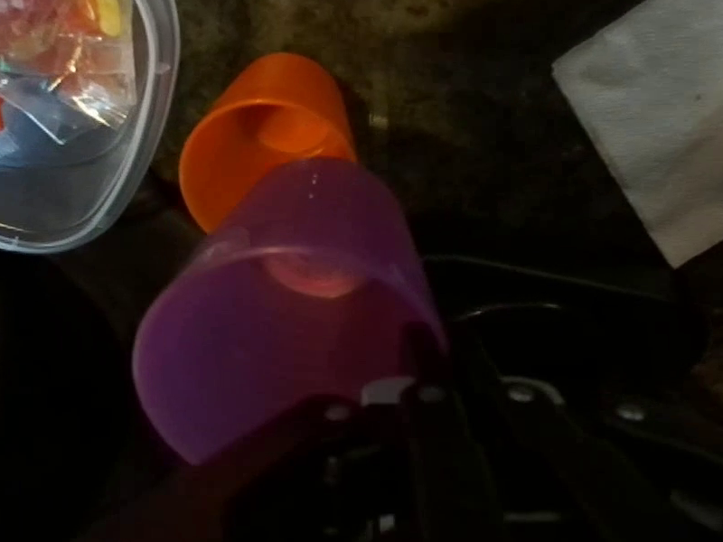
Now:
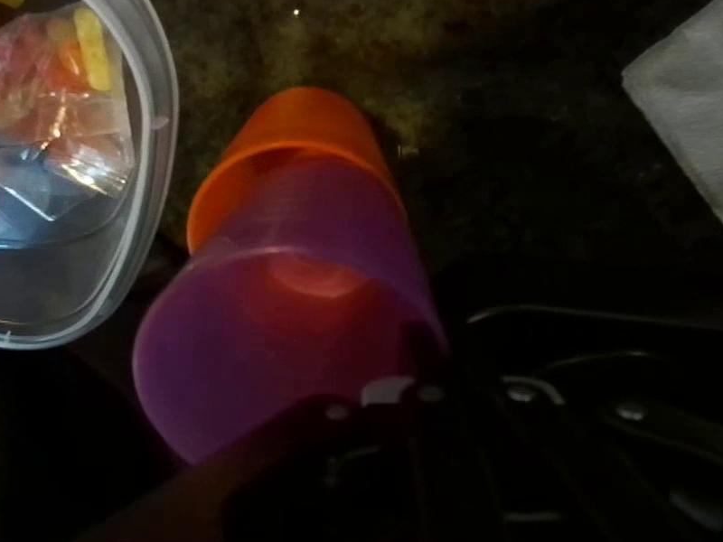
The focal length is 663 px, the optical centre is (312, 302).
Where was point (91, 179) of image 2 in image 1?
[96, 111]
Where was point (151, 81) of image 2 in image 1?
[158, 30]
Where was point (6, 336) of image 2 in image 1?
[14, 240]
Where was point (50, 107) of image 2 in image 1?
[68, 45]
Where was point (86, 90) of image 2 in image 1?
[99, 34]
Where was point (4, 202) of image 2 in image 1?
[14, 125]
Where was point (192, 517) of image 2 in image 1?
on the gripper
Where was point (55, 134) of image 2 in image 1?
[71, 69]
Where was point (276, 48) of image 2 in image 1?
[263, 13]
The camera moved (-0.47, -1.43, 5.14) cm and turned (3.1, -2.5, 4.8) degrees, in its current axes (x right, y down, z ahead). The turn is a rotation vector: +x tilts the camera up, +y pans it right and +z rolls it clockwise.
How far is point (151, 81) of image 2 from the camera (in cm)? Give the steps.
Match in image 1: (158, 30)
Lens distortion: small
Without the rotation = (158, 30) rotated by (-3.1, 2.5, -4.8) degrees = (171, 86)
Disparity in x = 171 - 151 = 20 px
Pixels from centre = 171 - 312 = -141 px
Depth = (focal length × move right - pixels from centre × move ahead) / disparity = (663 × (-0.47) - (-141) × 5.14) / 20 = (-311.61 - (-724.74)) / 20 = 413.13 / 20 = 20.7 cm
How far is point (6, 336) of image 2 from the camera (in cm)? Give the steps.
Match in image 1: (14, 240)
Lens distortion: small
Without the rotation = (14, 240) rotated by (-3.1, 2.5, -4.8) degrees = (46, 300)
Disparity in x = 46 - 6 = 40 px
Pixels from centre = 46 - 312 = -266 px
Depth = (focal length × move right - pixels from centre × move ahead) / disparity = (663 × (-0.47) - (-266) × 5.14) / 40 = (-311.61 - (-1367.24)) / 40 = 1055.63 / 40 = 26.4 cm
